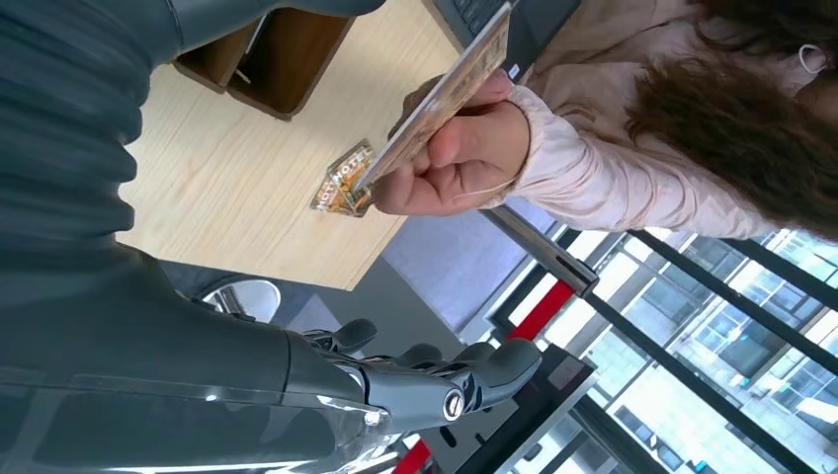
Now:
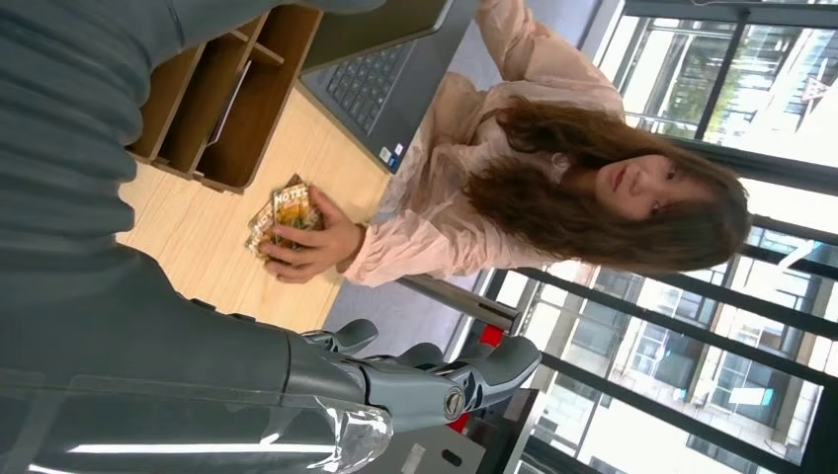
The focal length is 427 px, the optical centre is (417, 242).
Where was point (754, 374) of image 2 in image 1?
[834, 387]
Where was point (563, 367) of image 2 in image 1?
[620, 322]
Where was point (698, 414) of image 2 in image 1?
[750, 404]
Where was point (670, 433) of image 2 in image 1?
[709, 413]
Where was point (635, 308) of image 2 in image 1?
[721, 285]
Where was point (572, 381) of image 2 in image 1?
[624, 336]
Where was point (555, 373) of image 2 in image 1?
[610, 325]
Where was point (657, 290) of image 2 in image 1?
[757, 271]
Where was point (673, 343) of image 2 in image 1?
[753, 329]
